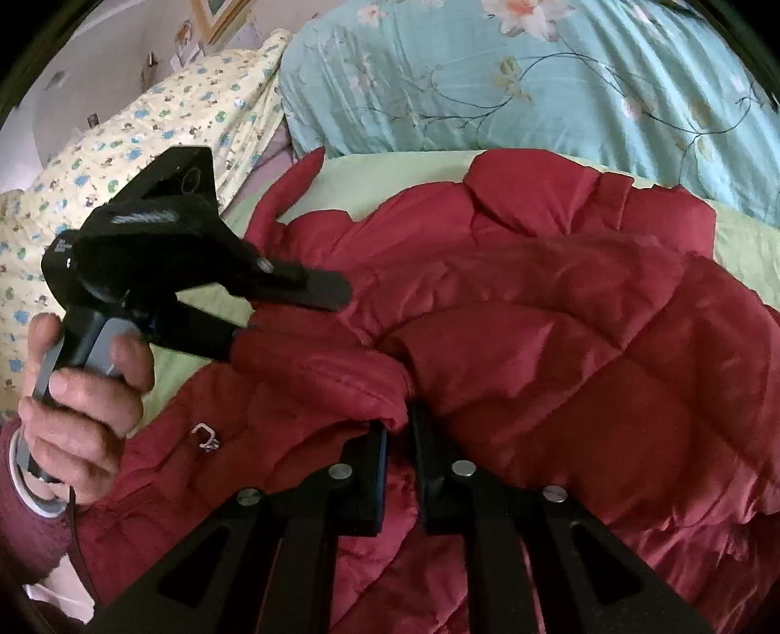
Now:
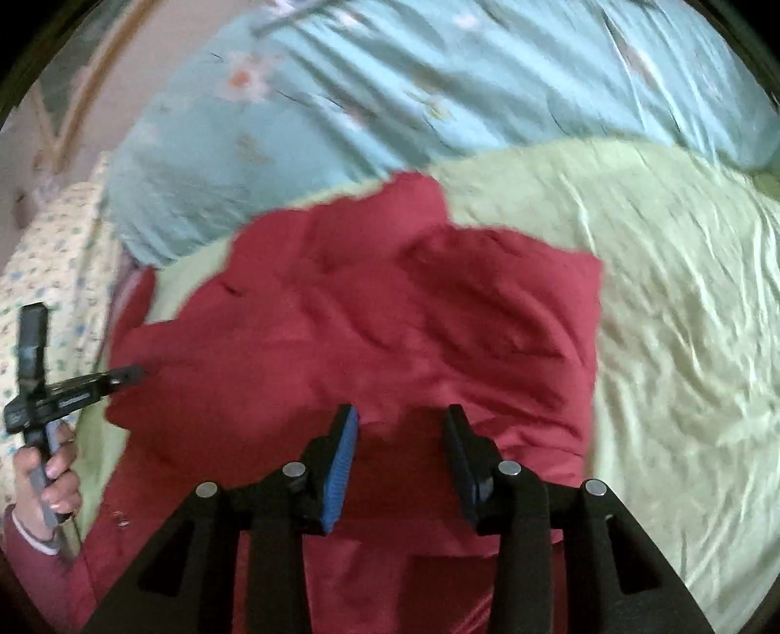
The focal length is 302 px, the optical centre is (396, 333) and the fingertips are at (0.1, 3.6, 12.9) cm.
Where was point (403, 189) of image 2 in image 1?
[693, 203]
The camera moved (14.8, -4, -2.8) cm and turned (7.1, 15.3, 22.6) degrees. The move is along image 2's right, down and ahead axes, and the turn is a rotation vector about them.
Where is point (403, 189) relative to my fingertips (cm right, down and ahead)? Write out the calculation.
Match in image 1: (693, 203)
Lens distortion: too large to triangulate
Estimated depth: about 24.5 cm
Right of the camera: about 0.7 cm
Down from the camera: about -12.7 cm
Offset = (right, down, depth) - fingertips = (0.7, -12.7, 24.5) - (0.1, 3.6, 12.9) = (0.6, -16.3, 11.6) cm
Between the fingers? no
